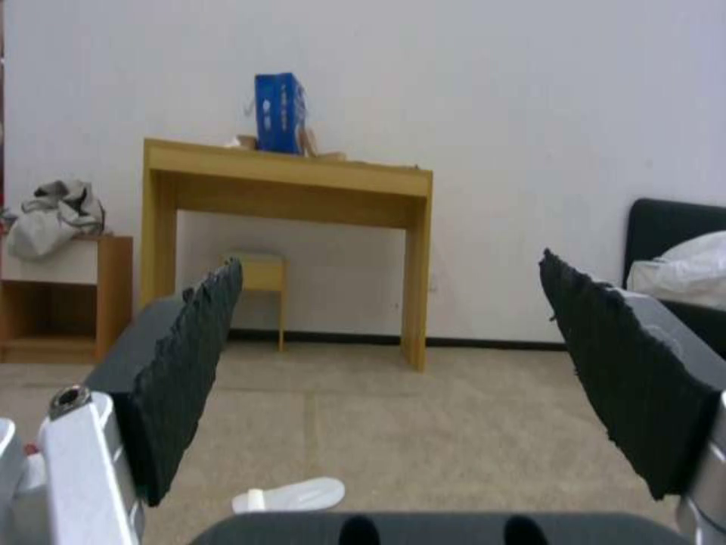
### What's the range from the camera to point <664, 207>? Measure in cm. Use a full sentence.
Relative to the camera, point <664, 207> sits at a depth of 253.1 centimetres.

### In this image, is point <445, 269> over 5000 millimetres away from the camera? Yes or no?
no

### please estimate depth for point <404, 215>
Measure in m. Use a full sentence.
From the lens, point <404, 215> is about 2.240 metres away.

